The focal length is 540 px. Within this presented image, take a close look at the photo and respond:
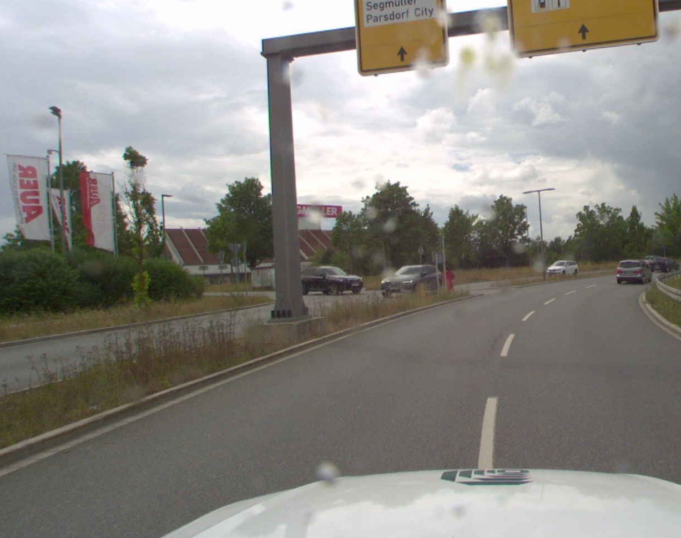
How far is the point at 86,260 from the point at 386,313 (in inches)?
645

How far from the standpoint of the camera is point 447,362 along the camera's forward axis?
8.53 meters

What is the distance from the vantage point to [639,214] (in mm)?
61768

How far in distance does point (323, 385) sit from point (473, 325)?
23.7ft

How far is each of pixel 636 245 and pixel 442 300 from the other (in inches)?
2080

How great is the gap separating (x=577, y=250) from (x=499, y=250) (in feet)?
46.5

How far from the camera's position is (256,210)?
6235cm

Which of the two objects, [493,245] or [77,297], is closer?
[77,297]

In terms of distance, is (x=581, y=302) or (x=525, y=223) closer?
(x=581, y=302)

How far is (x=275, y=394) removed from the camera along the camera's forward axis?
273 inches

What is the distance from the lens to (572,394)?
19.8 feet

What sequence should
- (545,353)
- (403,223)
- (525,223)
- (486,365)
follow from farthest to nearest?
1. (525,223)
2. (403,223)
3. (545,353)
4. (486,365)

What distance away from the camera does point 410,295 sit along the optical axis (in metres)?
22.5

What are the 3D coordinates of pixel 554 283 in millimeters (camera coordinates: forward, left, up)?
(34486, -14665, -975)

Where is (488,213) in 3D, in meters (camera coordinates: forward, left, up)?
(67.23, -19.25, 7.03)

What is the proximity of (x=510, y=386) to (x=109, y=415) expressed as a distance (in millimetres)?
4384

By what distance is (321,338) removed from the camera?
11.4 m

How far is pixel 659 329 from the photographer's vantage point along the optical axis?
1155 cm

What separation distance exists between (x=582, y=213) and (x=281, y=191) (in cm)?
6734

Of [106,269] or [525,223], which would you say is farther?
[525,223]

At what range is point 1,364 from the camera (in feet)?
37.8

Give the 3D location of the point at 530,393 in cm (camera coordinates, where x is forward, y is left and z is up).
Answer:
(615, -230, -149)

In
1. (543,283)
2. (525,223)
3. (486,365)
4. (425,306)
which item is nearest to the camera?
(486,365)
